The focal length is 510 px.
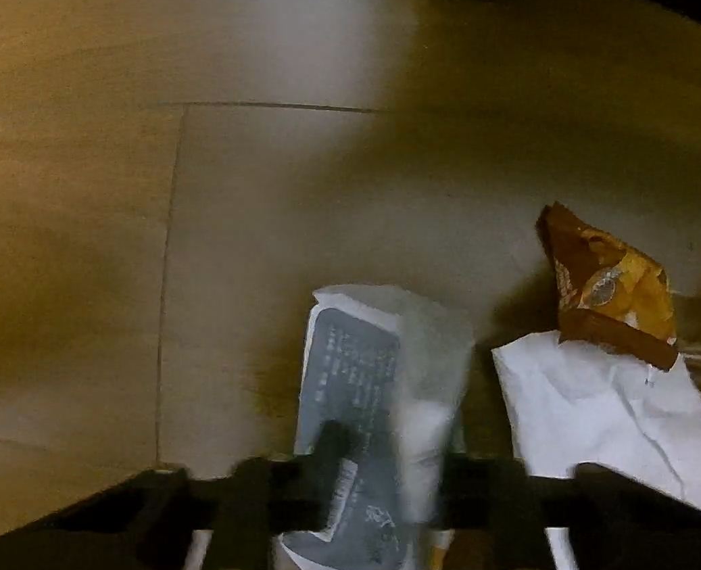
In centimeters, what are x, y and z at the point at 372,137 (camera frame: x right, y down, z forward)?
(0.7, -5.3, 17.7)

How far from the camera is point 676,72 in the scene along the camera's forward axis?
0.180m

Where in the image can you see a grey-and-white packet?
(358, 376)

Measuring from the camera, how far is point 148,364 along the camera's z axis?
17.4 cm

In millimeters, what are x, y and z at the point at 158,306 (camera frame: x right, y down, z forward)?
(-69, 7, 174)

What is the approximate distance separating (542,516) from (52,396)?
18.0cm

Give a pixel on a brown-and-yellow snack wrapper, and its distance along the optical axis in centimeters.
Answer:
(608, 289), 14.4 centimeters

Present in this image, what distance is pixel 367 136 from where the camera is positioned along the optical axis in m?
0.176

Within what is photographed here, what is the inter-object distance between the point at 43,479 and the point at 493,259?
0.658 ft

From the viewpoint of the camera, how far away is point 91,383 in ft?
0.567

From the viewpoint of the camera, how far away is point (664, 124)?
0.590ft

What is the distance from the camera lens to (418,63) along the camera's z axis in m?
0.177

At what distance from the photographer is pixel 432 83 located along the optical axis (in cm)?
17.8

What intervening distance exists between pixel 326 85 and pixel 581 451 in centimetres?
16.5

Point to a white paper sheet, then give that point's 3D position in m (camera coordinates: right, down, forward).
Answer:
(608, 410), at (0.096, 0.046, 0.168)

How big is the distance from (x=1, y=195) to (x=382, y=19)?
169 mm

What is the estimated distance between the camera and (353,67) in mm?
177
